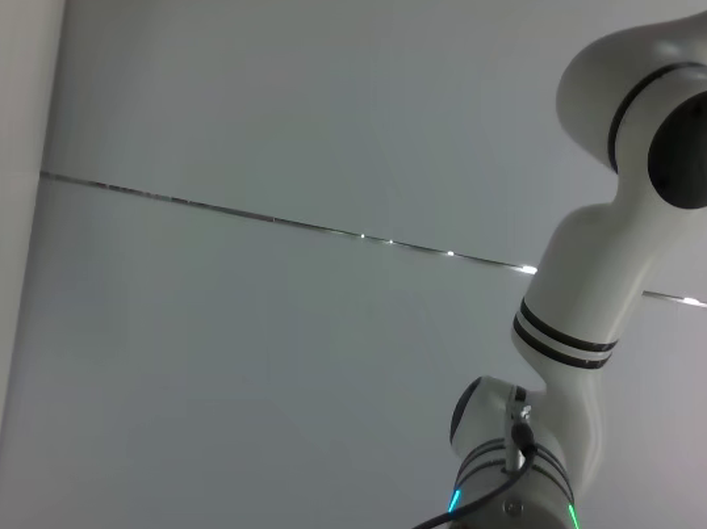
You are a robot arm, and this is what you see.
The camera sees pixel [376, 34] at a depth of 72.2 centimeters.
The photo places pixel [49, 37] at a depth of 62.6 centimeters.
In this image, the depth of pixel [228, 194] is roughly 73.7 centimeters.
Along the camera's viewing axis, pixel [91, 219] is 72.6 centimeters out.
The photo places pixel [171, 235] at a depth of 74.1 centimeters.
